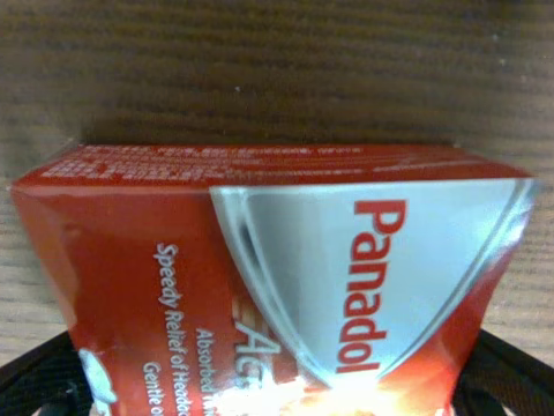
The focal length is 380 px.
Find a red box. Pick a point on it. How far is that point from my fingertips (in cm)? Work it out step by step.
Where the fingertips would meet: at (260, 341), depth ≈ 9.5 cm
Red box: at (276, 273), depth ≈ 6.3 cm
Forward = object depth − fingertip depth = 6.3 − 9.5 = -3.2 cm
Right of the fingertips ≈ 0.3 cm
Down from the fingertips ≈ -2.3 cm
Total distance = √(forward² + right² + down²) = √((-3.2)² + 0.3² + (-2.3)²) = 4.0 cm
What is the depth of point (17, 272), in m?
0.10
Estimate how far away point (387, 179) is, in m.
0.06
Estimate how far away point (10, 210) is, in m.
0.09
